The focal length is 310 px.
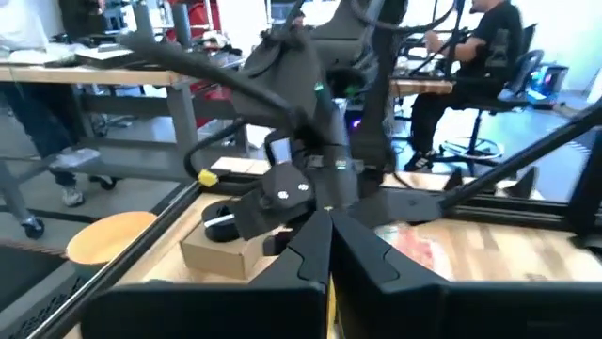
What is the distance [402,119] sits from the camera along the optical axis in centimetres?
295.1

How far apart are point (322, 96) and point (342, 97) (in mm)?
65

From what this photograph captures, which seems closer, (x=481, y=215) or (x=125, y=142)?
(x=481, y=215)

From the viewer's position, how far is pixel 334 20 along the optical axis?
1.051 feet

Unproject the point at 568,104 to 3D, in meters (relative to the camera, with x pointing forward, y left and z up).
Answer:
(3.484, -3.071, 0.786)

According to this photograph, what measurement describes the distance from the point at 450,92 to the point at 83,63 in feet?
6.408

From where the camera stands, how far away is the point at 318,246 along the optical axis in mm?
74

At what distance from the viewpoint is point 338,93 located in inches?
10.93

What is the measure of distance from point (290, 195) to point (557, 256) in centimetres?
51.0

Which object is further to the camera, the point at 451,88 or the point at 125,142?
the point at 125,142

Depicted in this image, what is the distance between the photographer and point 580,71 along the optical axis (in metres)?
3.424

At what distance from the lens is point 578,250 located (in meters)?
0.498

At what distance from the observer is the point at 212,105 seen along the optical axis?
190.2cm

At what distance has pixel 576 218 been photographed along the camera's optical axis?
523 mm

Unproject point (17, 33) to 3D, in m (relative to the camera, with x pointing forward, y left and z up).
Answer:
(1.424, 1.345, 0.652)

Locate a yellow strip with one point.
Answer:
[330, 300]

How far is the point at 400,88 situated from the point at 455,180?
4.561 feet

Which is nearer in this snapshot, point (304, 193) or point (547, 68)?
point (304, 193)
